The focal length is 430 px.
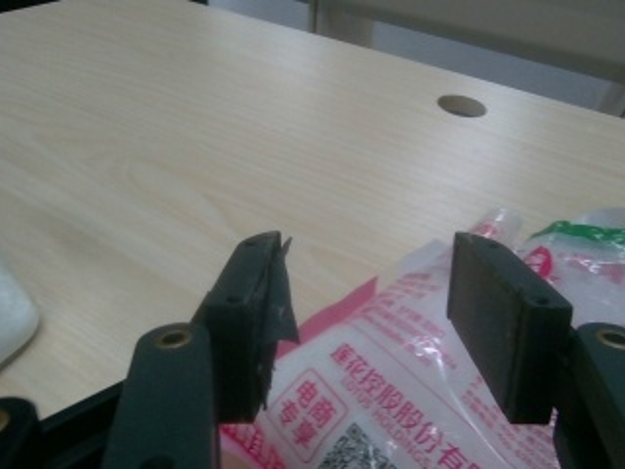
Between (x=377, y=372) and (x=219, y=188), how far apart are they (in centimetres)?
19.8

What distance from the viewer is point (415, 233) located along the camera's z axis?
279 mm

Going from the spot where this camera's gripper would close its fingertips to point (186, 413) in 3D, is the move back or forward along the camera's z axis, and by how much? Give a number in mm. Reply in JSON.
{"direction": "back", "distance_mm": 58}

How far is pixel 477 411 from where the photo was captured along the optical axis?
12.9 cm

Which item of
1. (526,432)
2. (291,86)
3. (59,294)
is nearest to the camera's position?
(526,432)

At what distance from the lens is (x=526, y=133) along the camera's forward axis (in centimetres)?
38.9

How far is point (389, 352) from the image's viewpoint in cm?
14.8

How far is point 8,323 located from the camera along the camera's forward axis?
0.200 metres

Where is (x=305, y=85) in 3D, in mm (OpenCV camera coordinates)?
(-7, -155, 441)

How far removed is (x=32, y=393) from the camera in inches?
7.42

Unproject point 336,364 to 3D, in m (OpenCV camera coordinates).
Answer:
(0.009, 0.046, 0.151)

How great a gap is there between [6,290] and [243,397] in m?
0.183

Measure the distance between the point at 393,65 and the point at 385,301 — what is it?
15.91 inches

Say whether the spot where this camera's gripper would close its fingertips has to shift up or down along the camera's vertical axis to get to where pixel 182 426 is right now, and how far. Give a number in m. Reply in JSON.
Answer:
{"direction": "down", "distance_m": 0.017}

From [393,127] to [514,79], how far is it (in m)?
1.599

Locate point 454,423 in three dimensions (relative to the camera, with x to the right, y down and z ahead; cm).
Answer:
(4.3, 5.8, 12.8)

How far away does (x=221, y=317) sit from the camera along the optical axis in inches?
2.80

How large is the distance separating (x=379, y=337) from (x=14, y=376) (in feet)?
0.543

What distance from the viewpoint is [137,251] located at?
10.04 inches

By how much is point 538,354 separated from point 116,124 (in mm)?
373

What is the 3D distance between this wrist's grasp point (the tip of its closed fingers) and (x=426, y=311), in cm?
5.9

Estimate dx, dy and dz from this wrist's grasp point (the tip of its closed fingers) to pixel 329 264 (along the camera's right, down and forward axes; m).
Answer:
(-0.003, 0.012, 0.142)

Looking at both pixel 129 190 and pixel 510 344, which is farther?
pixel 129 190

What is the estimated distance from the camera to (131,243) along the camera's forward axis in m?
0.259

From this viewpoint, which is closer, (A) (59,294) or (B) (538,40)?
(A) (59,294)

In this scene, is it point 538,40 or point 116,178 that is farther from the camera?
point 538,40

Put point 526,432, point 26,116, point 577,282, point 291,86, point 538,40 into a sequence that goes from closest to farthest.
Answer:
1. point 526,432
2. point 577,282
3. point 26,116
4. point 291,86
5. point 538,40
